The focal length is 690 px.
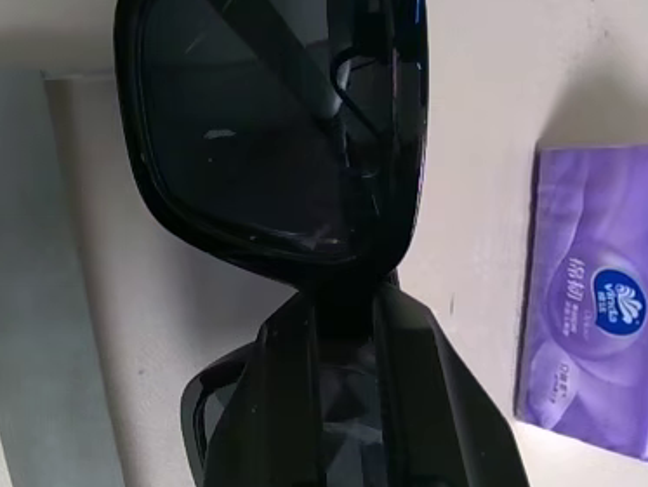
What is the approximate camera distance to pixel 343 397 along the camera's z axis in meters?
0.126

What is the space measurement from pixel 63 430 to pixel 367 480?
0.072 m

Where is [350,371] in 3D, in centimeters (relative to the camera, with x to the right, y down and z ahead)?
(0.5, 2.4, 12.5)

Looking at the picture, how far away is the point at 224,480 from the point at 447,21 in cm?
21.5

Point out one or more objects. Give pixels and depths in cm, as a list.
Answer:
- black sunglasses (273, 122): 12.1 cm

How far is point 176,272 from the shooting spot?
0.636 ft

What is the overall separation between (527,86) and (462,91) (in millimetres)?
41

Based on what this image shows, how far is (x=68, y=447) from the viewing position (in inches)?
5.99

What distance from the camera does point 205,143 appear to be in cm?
12.3

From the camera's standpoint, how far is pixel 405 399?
0.095 m

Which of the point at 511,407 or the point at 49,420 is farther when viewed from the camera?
the point at 511,407

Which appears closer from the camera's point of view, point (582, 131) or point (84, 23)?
point (84, 23)

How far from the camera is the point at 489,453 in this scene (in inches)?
3.41

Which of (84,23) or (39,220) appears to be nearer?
(39,220)

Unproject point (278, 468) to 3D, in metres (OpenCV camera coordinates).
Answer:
(-0.006, 0.028, 0.085)

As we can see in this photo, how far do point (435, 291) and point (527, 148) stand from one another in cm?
7.8

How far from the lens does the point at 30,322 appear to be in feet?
0.479

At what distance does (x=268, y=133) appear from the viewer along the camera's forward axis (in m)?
0.122
